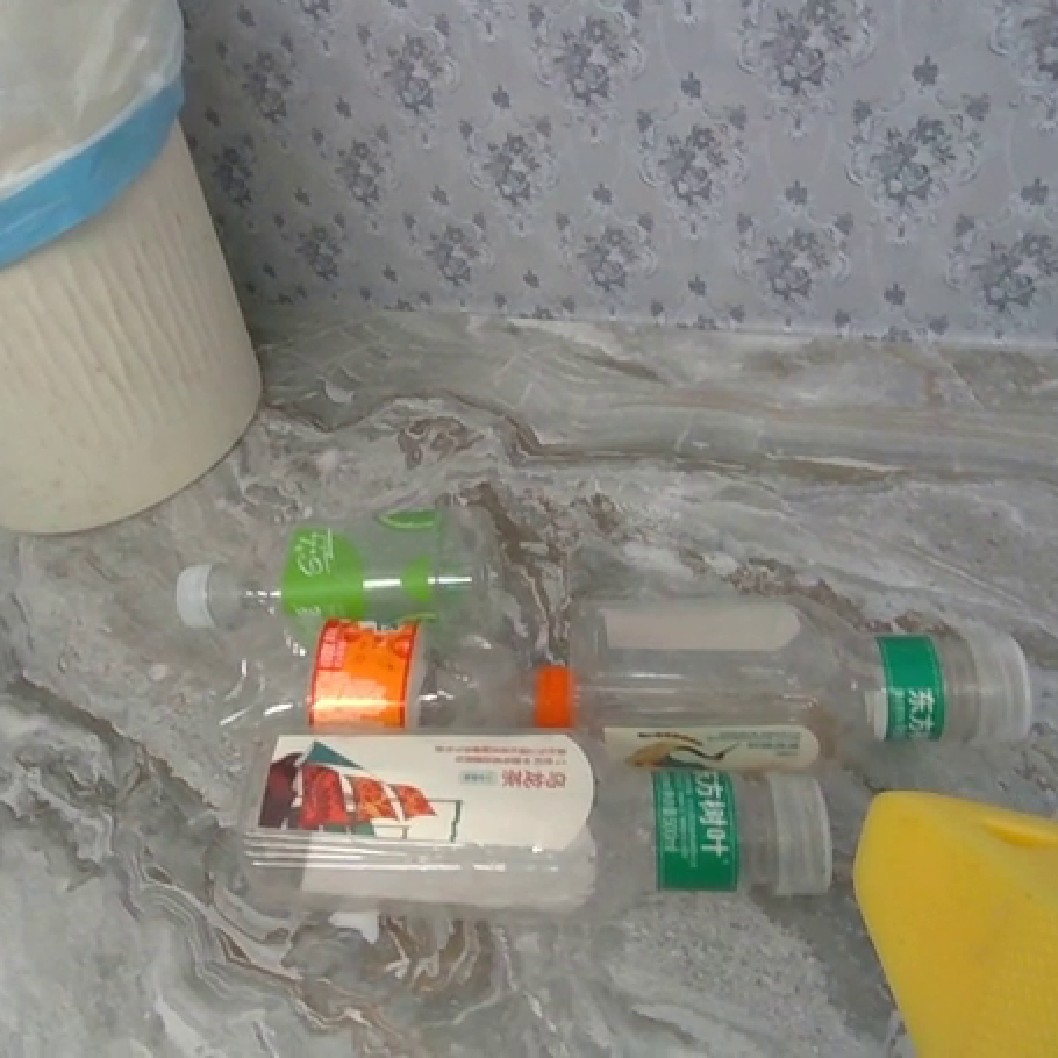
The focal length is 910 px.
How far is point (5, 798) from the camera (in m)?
0.44
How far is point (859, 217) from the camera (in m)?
0.52
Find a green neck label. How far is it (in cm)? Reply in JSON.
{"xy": [696, 835], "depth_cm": 30.4}
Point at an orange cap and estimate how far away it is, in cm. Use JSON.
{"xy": [552, 680], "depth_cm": 37.6}
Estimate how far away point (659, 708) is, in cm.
34.5
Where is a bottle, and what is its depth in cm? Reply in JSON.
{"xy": [429, 824], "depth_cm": 31.1}
